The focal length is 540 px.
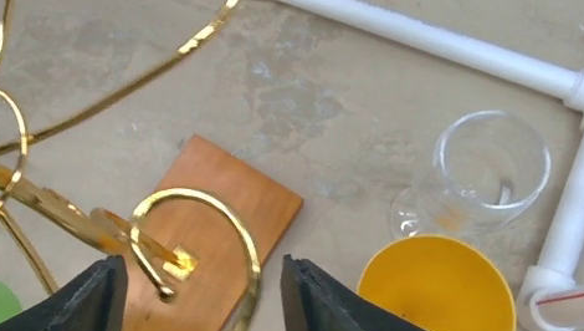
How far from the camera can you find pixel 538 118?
511 mm

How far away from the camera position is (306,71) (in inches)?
21.06

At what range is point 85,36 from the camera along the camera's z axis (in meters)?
0.56

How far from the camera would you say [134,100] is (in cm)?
53.5

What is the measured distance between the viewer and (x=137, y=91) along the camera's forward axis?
53.7 cm

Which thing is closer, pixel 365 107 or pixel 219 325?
pixel 219 325

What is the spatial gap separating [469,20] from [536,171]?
10.30 inches

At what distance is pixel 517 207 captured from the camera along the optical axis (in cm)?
31.3

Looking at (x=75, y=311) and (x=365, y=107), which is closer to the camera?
(x=75, y=311)

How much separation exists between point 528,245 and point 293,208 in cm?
19.6

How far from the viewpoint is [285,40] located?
0.55 meters

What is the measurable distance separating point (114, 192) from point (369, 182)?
0.789ft

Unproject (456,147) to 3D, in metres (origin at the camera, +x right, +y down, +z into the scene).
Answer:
(0.097, -0.011, 0.342)

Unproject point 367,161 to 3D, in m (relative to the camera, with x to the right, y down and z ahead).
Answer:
(0.066, -0.004, 0.507)

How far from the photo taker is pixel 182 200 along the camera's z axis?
0.48m

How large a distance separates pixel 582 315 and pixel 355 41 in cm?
30.3

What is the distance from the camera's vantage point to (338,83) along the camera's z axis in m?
0.53

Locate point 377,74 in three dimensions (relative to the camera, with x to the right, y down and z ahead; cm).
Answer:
(7.9, -8.7, 53.1)

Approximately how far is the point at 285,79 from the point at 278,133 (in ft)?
0.19

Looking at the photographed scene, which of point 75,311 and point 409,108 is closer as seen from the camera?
point 75,311

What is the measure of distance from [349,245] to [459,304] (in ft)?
0.46

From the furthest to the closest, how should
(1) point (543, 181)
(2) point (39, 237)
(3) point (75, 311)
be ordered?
(2) point (39, 237), (1) point (543, 181), (3) point (75, 311)

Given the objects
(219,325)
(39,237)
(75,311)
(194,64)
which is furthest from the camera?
(194,64)
